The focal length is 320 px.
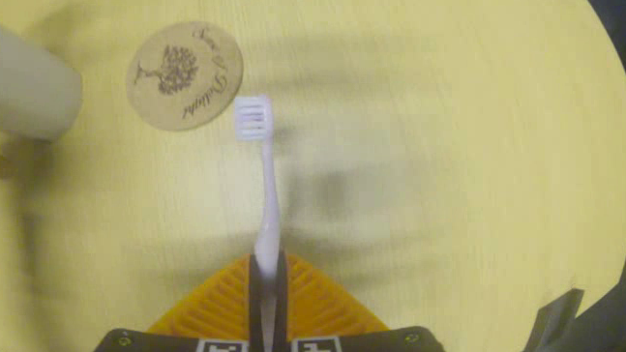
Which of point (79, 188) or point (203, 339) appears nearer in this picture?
point (203, 339)

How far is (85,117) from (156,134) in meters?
0.076

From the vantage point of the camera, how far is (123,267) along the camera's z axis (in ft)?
0.694

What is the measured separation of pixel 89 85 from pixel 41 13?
17.7 centimetres

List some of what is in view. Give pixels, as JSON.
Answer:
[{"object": "cup", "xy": [19, 89]}, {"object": "toothbrush", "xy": [270, 225]}, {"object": "coaster", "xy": [185, 74]}]

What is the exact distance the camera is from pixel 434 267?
230 mm

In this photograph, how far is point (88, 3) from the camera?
22.7 cm

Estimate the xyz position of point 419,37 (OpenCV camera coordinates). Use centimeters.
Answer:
(9.7, -13.1, 24.1)

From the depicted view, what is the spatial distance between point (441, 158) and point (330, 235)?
4.24 inches

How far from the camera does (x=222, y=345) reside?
2.94 inches

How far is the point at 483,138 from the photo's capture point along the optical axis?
0.762 ft

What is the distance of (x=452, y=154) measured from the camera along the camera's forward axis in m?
0.234

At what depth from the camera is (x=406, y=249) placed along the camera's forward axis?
0.757ft

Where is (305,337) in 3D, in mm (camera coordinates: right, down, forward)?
(0, 56, 87)

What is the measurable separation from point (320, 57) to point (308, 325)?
21.4 cm

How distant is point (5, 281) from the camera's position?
0.688 feet

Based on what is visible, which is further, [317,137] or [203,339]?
[317,137]

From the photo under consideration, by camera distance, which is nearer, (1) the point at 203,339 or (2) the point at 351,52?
(1) the point at 203,339
